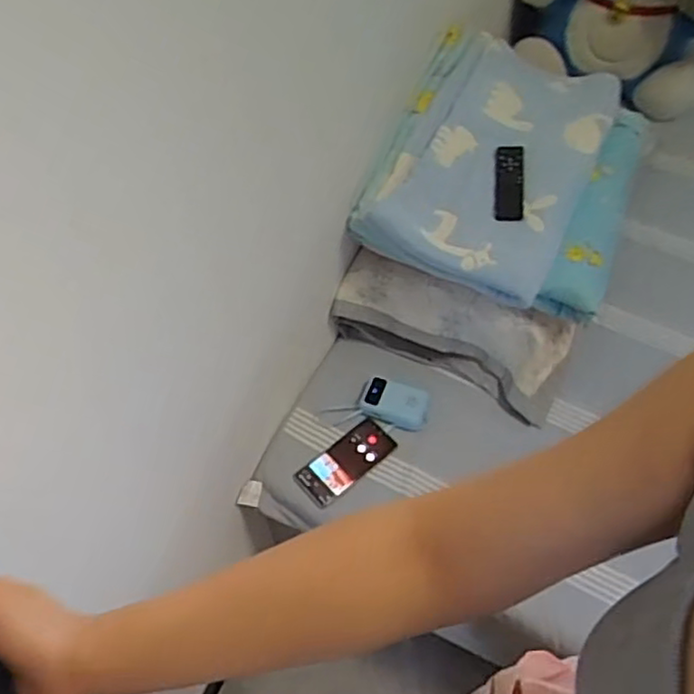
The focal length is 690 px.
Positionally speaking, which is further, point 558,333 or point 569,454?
point 558,333

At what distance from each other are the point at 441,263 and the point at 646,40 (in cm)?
74.7

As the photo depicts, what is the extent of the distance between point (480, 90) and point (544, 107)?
10.1 cm

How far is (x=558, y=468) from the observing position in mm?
385

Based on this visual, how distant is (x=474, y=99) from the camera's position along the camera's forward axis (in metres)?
1.031

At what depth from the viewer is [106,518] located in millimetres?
1041

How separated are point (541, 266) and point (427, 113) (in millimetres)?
284

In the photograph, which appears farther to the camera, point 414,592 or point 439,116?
point 439,116

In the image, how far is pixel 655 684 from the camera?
292 millimetres

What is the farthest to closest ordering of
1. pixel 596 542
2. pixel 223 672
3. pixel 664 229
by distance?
pixel 664 229
pixel 223 672
pixel 596 542

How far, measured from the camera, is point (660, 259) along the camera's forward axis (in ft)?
4.096

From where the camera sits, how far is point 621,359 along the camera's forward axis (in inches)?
45.51

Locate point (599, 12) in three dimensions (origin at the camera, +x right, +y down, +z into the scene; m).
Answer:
(0.466, -0.618, 1.272)

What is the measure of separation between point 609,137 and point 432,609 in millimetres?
872

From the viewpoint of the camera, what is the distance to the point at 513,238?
98.0cm

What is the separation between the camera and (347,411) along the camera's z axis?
112.1 centimetres

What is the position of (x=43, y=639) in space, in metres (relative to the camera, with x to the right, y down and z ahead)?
(-0.178, 0.172, 0.404)

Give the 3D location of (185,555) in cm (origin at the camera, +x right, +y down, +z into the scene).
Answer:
(-25.4, 32.8, 108.6)

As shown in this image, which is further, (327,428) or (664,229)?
(664,229)

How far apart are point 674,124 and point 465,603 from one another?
1.294 meters

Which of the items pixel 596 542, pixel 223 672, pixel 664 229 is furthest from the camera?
pixel 664 229

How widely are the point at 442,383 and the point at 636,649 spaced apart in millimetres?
819

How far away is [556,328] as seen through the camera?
1.064 metres
